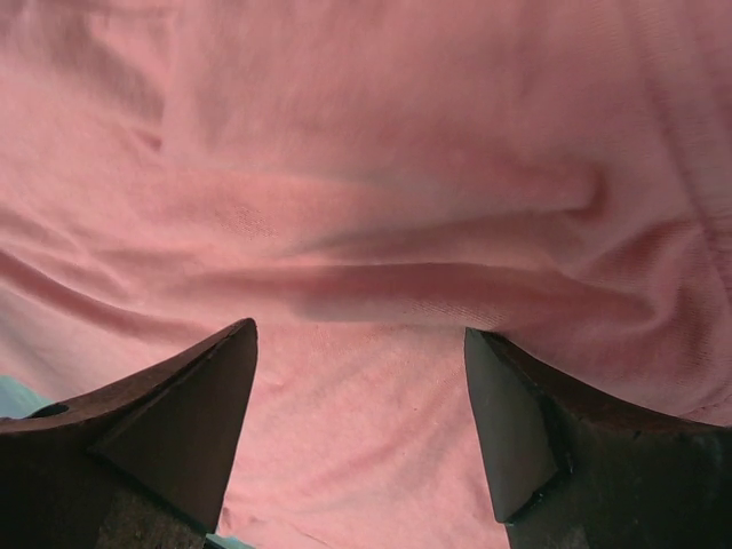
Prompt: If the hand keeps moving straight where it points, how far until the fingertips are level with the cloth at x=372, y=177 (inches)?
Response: 1.0 inches

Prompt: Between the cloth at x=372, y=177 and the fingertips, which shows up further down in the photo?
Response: the fingertips

